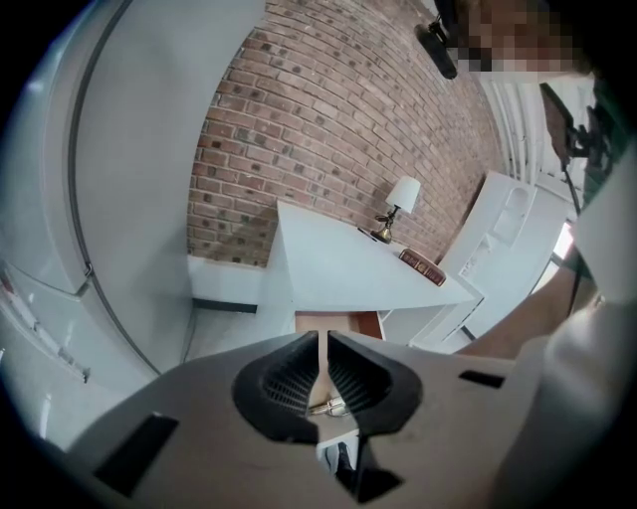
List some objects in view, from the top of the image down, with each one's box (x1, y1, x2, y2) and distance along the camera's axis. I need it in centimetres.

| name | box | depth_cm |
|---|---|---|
| white table lamp | [371, 176, 421, 244] | 68.6 |
| white shelf | [278, 202, 471, 312] | 31.8 |

